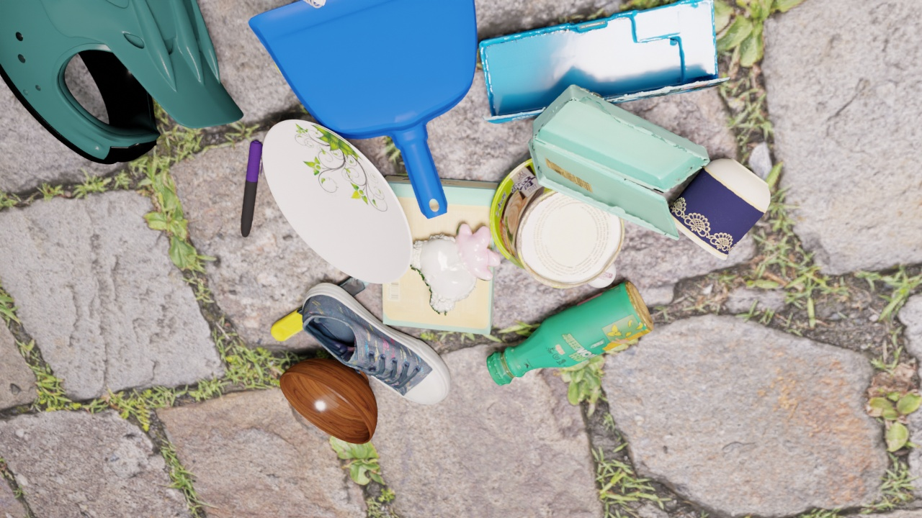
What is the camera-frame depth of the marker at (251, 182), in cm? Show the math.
Opposite edges: (257, 140), (244, 237)
Real size parallel to the image plane ≈ 12.7 cm
Size in the image = √((257 − 244)² + (237 − 140)²) = 98 px
Focal length ≈ 660 px
Distance from the camera = focal length × real size ÷ size in the image = 660 × 12.7 ÷ 98 = 85.5 cm
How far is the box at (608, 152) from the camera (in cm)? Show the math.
Opposite edges: (533, 120), (684, 181)
Real size parallel to the image plane ≈ 16.2 cm
Size in the image = √((684 − 533)² + (181 − 120)²) = 163 px
Distance from the camera = focal length × real size ÷ size in the image = 660 × 16.2 ÷ 163 = 65.6 cm
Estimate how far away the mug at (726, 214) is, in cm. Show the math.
Opposite edges: (750, 170), (691, 239)
Real size parallel to the image plane ≈ 10.1 cm
Size in the image = √((750 − 691)² + (239 − 170)²) = 91 px
Distance from the camera = focal length × real size ÷ size in the image = 660 × 10.1 ÷ 91 = 73.3 cm
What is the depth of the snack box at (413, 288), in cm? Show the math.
Opposite edges: (444, 179), (444, 331)
Real size parallel to the image plane ≈ 19.0 cm
Size in the image = 331 − 179 = 152 px
Distance from the camera = focal length × real size ÷ size in the image = 660 × 19.0 ÷ 152 = 82.5 cm
